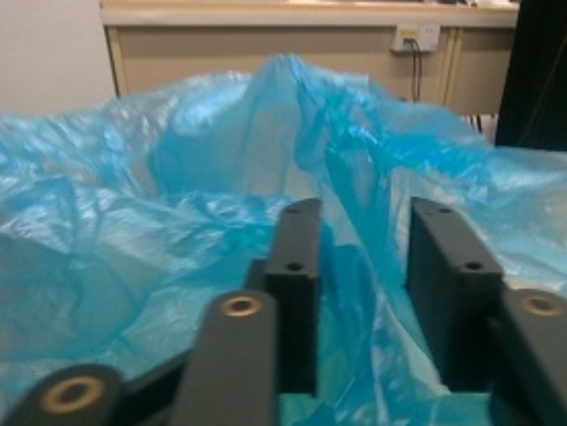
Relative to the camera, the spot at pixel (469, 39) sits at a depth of 1.57 metres.
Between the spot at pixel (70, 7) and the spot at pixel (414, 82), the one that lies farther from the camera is the spot at pixel (414, 82).
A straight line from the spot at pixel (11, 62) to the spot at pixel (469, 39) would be 1.48 metres long.
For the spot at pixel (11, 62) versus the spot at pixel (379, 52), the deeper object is the spot at pixel (379, 52).
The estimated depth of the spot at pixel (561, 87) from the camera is 1.36 metres.
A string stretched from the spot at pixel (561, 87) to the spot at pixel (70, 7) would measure 1.49 metres.
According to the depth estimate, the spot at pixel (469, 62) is 1.62 metres from the camera.
